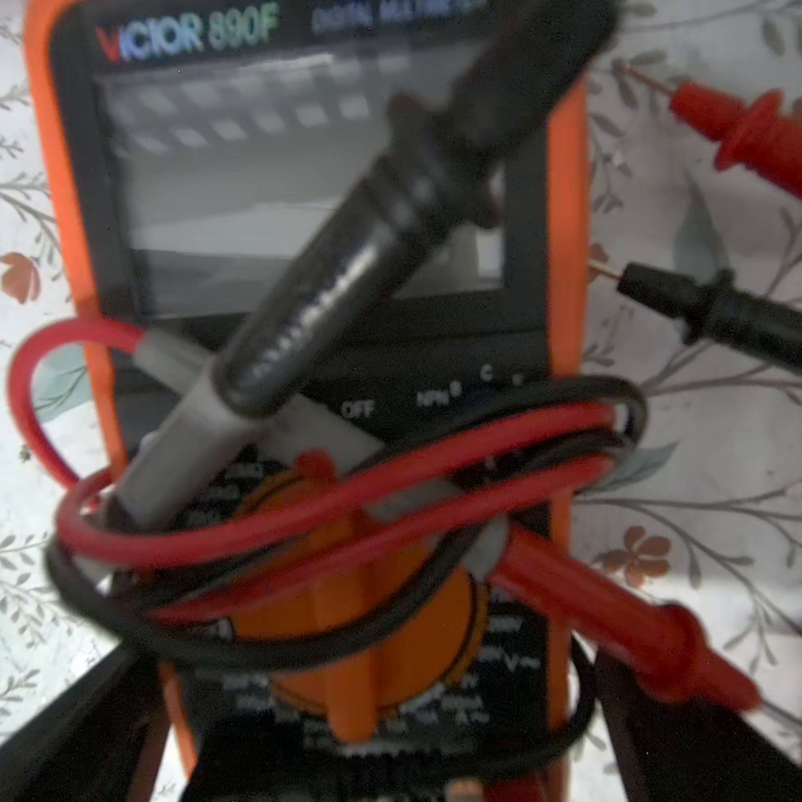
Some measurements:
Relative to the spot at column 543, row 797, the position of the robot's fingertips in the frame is higher.
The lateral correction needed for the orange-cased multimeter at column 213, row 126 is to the left.
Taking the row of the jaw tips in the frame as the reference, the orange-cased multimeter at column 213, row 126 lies above it.
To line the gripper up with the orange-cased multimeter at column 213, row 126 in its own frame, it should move 3 cm to the left and 9 cm up.
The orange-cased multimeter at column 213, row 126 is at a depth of 7 cm.
